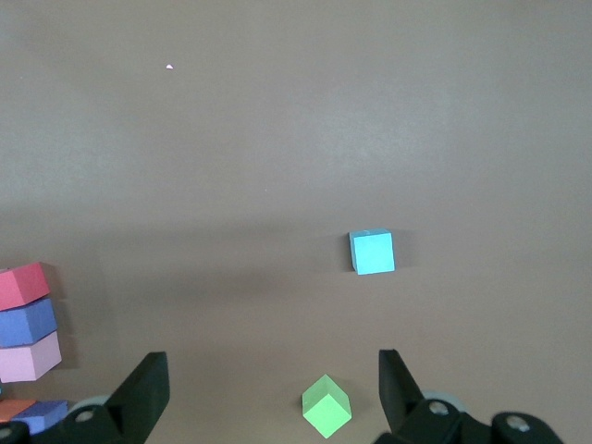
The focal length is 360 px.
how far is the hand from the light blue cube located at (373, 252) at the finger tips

413 mm, roughly.

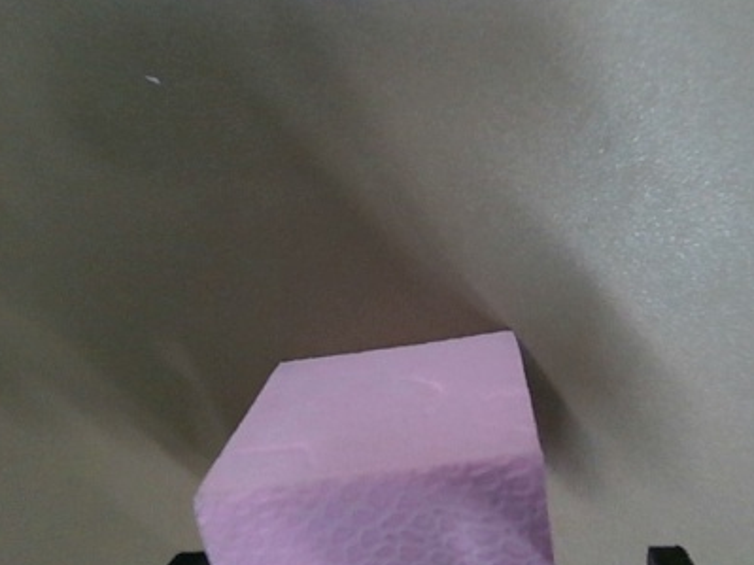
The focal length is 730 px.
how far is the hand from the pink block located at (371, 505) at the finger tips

51 mm, roughly.

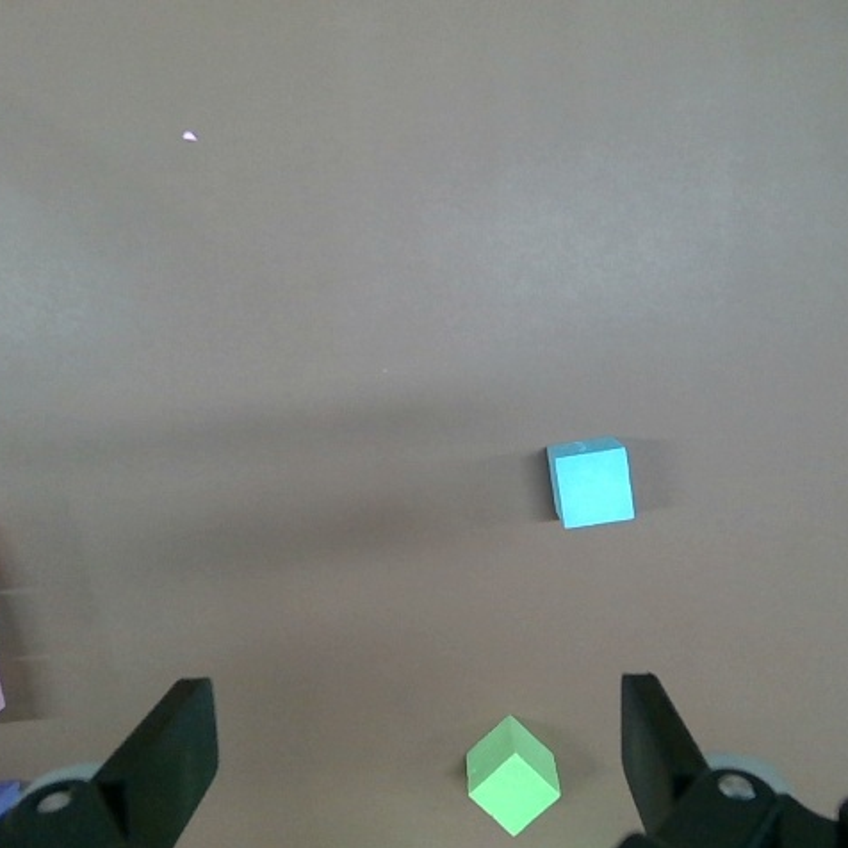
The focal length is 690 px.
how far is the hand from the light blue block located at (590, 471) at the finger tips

413 mm, roughly.

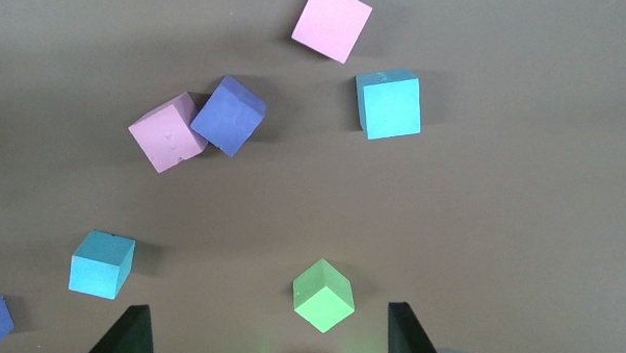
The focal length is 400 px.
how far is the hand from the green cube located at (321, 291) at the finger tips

386 mm, roughly.

